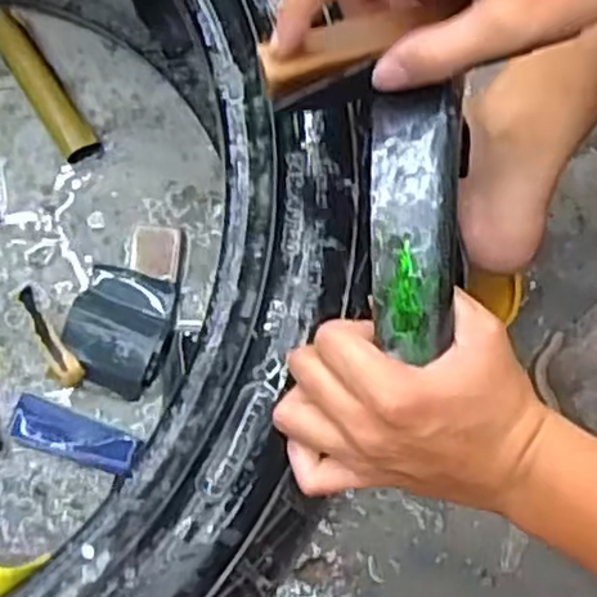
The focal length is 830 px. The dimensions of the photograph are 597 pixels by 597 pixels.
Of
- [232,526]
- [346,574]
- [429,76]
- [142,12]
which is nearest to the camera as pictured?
[429,76]

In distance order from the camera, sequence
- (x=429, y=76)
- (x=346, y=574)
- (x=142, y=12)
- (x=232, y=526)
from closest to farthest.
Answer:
(x=429, y=76), (x=232, y=526), (x=346, y=574), (x=142, y=12)

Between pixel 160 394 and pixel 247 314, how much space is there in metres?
0.253

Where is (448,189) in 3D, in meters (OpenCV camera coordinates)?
(0.062, -0.045, 0.343)

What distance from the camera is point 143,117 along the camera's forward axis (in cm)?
70.7

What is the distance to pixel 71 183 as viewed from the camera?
27.07 inches

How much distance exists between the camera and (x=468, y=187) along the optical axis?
0.513 metres

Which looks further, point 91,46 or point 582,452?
point 91,46

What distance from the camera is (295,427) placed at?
0.375 meters

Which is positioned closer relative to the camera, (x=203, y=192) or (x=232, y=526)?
(x=232, y=526)

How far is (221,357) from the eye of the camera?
407mm

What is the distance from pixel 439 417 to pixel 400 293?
0.176ft

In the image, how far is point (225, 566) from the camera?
0.381 meters

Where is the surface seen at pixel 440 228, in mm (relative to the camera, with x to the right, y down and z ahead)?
(59, -29, 340)

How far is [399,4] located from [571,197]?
1.246 feet

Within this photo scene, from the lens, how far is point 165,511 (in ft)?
1.252

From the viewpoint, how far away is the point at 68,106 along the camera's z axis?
2.247 ft

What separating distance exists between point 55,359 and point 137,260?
9.9 cm

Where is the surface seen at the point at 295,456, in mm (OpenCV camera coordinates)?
(-1, 73, 380)

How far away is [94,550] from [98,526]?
11 mm

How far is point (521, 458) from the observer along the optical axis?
350 millimetres

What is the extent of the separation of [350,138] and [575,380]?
273mm
